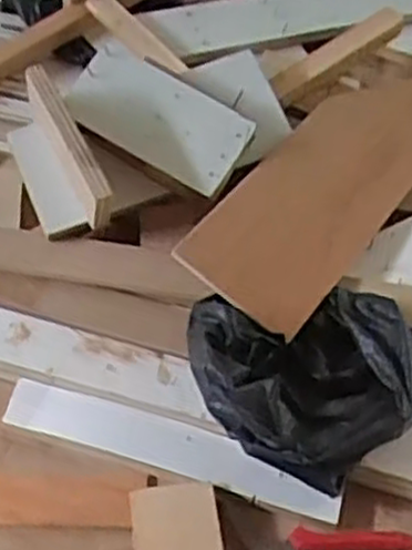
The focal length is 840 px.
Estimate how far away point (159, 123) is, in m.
0.824
